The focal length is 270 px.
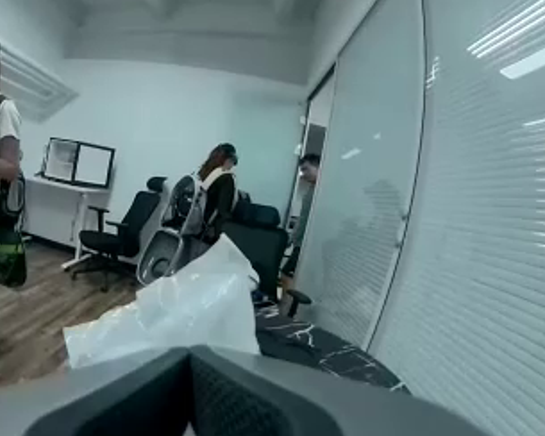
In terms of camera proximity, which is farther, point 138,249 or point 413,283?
point 138,249

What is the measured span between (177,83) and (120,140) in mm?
947

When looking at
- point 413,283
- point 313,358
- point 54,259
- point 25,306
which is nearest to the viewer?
point 313,358

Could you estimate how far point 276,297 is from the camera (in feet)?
5.877

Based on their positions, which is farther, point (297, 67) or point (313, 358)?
point (297, 67)

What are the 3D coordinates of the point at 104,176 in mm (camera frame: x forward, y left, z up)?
(2438, 1742, 457)

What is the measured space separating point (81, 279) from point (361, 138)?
2.670 m

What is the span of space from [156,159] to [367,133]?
87.41 inches

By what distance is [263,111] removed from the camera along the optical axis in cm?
287.5

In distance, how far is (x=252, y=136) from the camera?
2866 mm

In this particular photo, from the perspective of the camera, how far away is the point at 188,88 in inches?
108.67

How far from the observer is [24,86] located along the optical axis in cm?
201.9

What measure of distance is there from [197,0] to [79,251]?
11.135 feet

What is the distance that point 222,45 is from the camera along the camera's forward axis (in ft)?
9.211

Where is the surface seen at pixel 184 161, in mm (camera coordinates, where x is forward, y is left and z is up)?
(2779, 927, 621)

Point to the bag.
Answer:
(163, 310)

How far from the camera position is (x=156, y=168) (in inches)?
107.86

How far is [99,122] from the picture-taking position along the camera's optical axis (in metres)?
2.629
